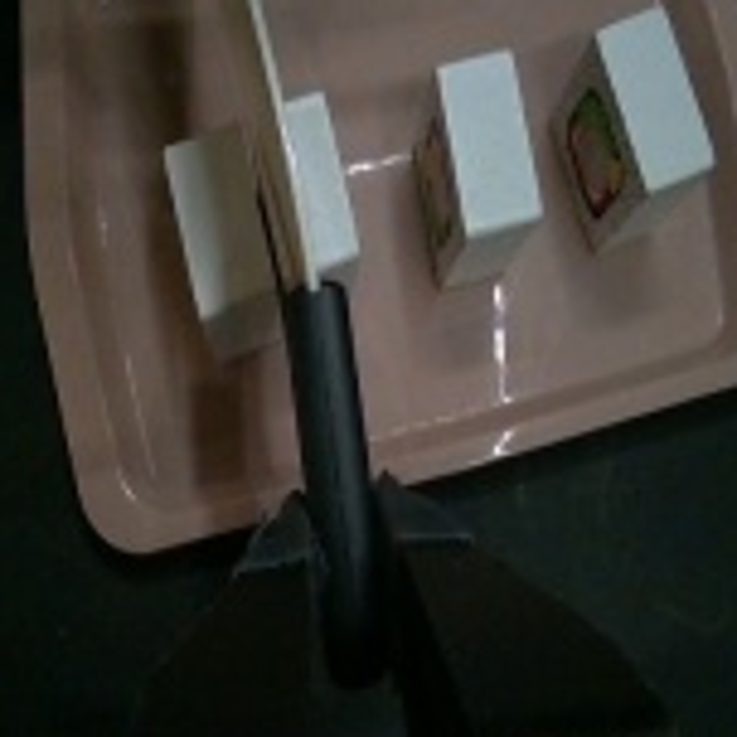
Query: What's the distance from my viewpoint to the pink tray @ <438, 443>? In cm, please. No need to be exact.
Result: Approximately 23 cm.
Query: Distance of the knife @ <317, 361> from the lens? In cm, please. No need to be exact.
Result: Approximately 12 cm.
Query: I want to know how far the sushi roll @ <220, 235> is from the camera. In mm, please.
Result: Approximately 199 mm.
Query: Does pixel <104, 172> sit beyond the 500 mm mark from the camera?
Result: No.
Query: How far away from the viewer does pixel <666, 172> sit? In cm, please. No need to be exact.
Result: Approximately 21 cm.
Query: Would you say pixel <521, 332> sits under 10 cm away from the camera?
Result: No.
